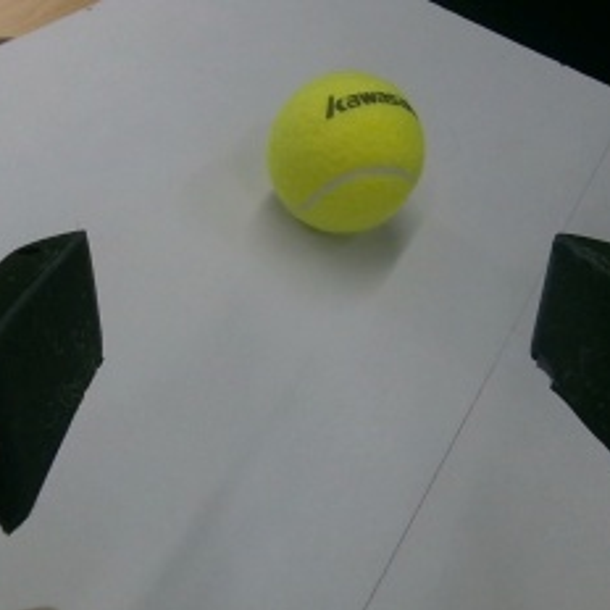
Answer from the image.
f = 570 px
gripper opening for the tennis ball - 0.062 m
